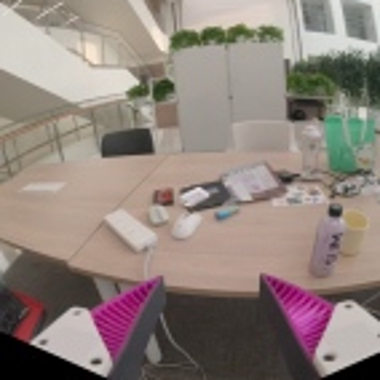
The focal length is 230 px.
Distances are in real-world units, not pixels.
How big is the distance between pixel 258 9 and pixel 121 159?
25.335 feet

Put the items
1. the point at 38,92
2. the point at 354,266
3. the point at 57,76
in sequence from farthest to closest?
the point at 57,76 > the point at 38,92 > the point at 354,266

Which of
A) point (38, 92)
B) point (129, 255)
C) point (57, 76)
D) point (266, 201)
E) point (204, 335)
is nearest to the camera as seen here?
point (129, 255)

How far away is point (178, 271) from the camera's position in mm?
547

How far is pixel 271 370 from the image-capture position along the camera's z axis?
0.984 metres

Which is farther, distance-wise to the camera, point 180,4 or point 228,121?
point 180,4

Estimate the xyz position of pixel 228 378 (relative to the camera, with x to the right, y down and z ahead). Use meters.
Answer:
(0.184, 1.087, 0.994)

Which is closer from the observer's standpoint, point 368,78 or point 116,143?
point 116,143

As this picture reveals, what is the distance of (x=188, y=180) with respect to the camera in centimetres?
106.7

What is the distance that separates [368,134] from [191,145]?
2823 mm

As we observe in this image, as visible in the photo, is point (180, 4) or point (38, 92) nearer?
point (38, 92)

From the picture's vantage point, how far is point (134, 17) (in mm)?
4618

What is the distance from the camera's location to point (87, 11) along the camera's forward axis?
11.928 feet

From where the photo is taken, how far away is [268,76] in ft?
9.315

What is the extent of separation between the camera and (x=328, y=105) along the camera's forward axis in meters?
2.991

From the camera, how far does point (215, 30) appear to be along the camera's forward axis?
2.793 meters

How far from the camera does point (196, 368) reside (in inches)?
43.08

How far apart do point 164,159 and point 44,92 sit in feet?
9.412

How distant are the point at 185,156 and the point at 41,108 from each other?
3397 millimetres

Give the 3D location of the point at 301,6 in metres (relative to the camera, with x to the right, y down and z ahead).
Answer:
(3.309, -5.882, 4.993)

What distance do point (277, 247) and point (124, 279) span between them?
0.402 meters

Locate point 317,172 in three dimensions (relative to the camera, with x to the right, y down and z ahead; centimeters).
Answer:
(57.7, -8.0, 95.6)

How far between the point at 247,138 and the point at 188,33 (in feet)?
7.961
